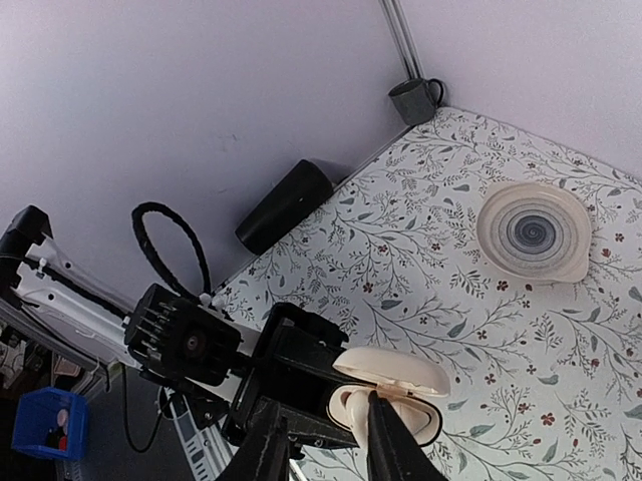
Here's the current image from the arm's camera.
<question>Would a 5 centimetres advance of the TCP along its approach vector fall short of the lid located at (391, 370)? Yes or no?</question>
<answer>no</answer>
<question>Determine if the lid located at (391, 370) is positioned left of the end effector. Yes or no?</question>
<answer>no</answer>
